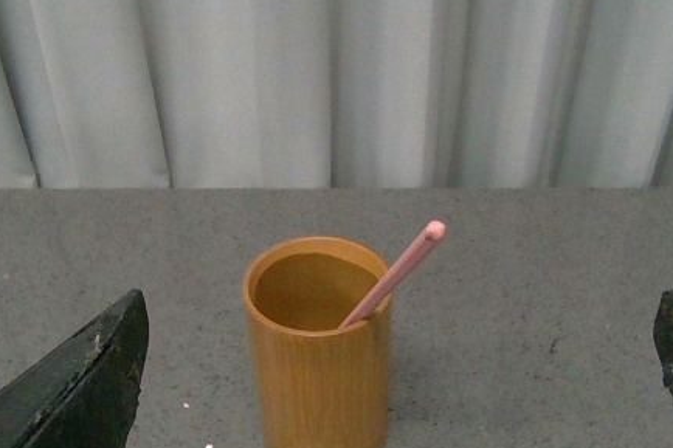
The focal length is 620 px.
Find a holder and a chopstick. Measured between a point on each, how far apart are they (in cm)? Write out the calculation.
Holder: pixel (320, 371), depth ≈ 32.1 cm
Chopstick: pixel (393, 275), depth ≈ 27.5 cm
Difference across the image ≈ 6.7 cm
Depth difference = 32.1 - 27.5 = 4.6 cm
Total distance = √(difference across the image² + depth difference²) = √(6.7² + 4.6²) = 8.1 cm
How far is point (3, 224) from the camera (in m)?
0.60
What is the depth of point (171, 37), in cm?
60.7
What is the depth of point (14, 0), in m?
0.57
